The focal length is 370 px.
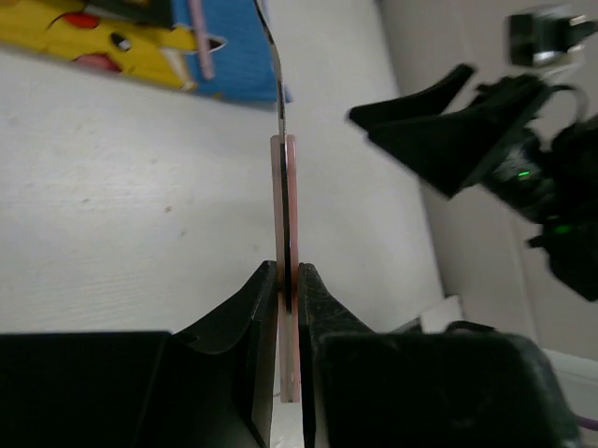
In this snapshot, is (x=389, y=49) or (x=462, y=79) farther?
(x=389, y=49)

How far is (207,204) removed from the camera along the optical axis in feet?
1.23

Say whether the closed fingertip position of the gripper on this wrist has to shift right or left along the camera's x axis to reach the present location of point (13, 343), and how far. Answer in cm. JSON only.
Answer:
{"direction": "left", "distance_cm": 2.1}

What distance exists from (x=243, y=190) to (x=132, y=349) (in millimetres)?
388

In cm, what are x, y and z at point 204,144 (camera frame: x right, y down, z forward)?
(-10.3, -9.1, 38.8)

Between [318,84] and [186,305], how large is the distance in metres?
0.40

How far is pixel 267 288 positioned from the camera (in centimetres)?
10.9

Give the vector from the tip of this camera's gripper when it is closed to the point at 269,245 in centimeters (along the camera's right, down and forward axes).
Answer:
(-3.1, 0.3, 27.6)

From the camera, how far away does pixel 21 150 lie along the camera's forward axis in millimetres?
266

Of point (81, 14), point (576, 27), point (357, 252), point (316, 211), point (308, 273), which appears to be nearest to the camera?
point (308, 273)

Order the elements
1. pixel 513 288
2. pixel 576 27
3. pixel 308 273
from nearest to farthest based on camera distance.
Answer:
1. pixel 308 273
2. pixel 576 27
3. pixel 513 288

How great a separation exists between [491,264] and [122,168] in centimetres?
68.8

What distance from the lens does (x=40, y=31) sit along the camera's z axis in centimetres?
28.7

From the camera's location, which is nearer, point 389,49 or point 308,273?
point 308,273

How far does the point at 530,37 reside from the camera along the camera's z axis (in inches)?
11.37

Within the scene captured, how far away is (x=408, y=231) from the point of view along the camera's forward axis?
691 mm

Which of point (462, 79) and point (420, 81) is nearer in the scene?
point (462, 79)

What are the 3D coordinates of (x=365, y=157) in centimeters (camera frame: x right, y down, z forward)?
(11.1, -12.5, 63.2)

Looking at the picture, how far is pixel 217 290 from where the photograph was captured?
1.188ft

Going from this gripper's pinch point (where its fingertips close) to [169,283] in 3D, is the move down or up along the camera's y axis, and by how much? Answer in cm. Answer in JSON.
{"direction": "down", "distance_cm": 3.2}

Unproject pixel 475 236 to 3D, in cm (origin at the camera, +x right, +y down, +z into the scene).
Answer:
(35.7, 1.5, 74.7)

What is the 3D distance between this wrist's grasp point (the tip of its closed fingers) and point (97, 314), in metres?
0.21

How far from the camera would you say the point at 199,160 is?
0.38m

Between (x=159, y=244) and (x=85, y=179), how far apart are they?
0.08 meters

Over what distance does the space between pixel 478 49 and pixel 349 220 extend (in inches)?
18.93

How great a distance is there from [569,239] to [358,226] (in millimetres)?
293

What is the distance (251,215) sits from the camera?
1.364 feet
